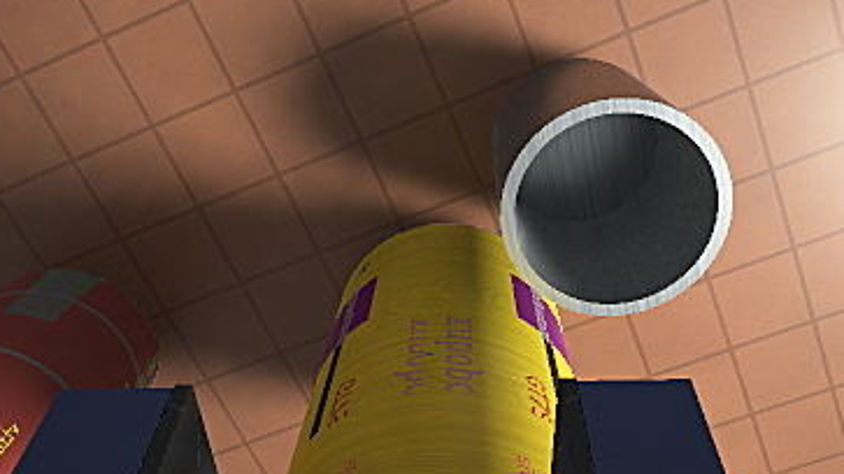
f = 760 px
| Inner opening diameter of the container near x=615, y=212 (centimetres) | 4.4 |
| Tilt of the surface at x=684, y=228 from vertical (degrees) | 0 |
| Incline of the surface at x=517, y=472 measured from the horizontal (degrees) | 90 |
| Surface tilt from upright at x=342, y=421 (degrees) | 0 |
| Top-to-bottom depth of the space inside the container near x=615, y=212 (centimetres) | 5.2 |
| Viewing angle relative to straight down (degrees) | 22 |
